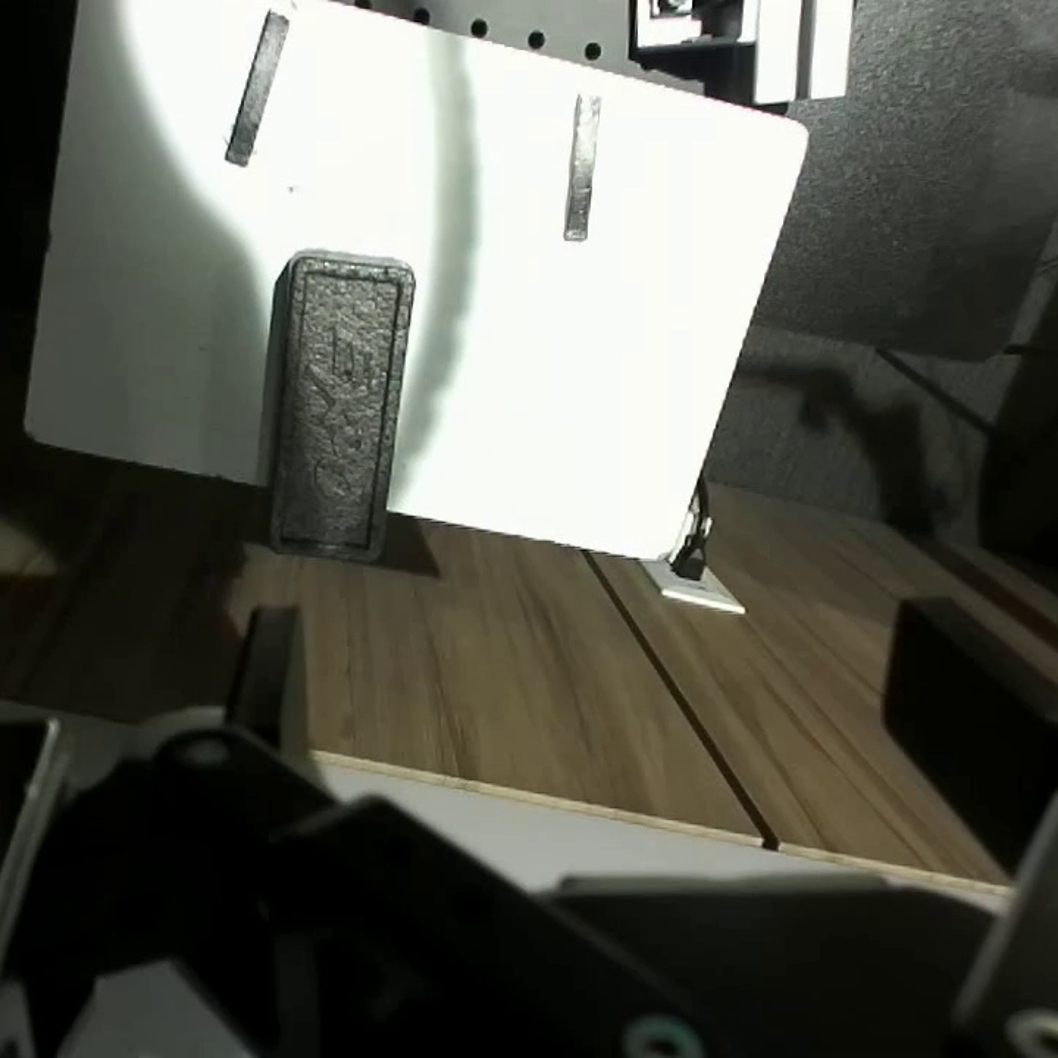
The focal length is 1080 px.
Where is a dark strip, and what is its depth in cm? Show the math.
Location: (589, 100)
Opposite edges: (574, 239), (589, 96)
Size in the image = sqrt((589 - 574)^2 + (239 - 96)^2) = 144 px
Actual size: about 5.6 cm
Distance = focal length * actual size / size in the image = 1080 * 5.6 / 144 = 42.0 cm
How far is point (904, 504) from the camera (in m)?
1.459
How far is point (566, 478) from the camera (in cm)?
47.7
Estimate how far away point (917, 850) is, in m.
0.634
